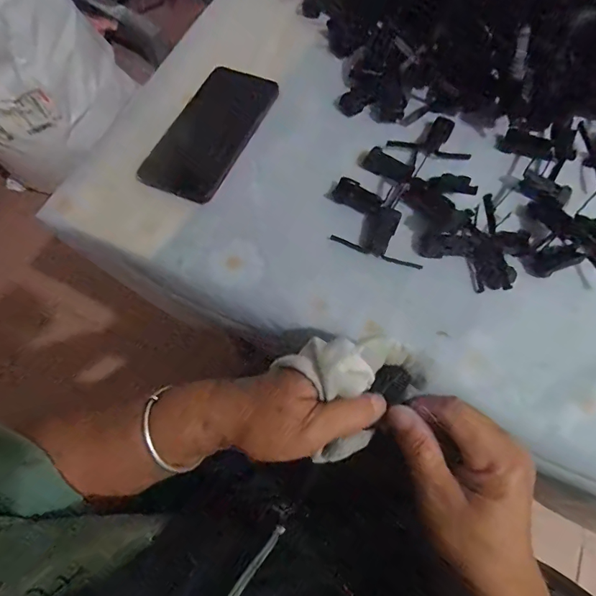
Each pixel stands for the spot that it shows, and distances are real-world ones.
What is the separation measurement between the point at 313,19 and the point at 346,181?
244 mm

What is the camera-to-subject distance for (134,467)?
30.3cm

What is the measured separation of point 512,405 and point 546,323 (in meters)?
0.079

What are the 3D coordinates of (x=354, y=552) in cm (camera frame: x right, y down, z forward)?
(3.8, 16.9, 27.0)

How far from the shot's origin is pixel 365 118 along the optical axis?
1.419ft

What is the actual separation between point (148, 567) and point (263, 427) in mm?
124

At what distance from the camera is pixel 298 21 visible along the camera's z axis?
0.496 meters

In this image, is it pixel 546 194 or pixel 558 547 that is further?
pixel 558 547

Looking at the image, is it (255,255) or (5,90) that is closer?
(255,255)

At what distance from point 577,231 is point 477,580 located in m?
0.300

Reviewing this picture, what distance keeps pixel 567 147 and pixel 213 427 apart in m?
0.423

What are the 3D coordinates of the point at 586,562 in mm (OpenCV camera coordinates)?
(576, 529, 799)

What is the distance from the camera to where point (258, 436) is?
0.766ft

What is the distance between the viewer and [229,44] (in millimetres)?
474

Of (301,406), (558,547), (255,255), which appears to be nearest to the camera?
(301,406)

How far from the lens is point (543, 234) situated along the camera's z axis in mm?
364

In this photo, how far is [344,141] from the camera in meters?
0.417

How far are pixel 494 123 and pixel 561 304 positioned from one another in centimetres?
20.0

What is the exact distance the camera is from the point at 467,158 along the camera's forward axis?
41.0 cm

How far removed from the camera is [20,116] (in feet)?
2.675

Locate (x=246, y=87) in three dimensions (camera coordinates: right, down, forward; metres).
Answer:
(-0.055, -0.227, 0.452)

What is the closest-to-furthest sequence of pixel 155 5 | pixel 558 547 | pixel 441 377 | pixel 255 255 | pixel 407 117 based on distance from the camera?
pixel 441 377, pixel 255 255, pixel 407 117, pixel 558 547, pixel 155 5

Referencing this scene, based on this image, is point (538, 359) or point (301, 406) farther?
point (538, 359)
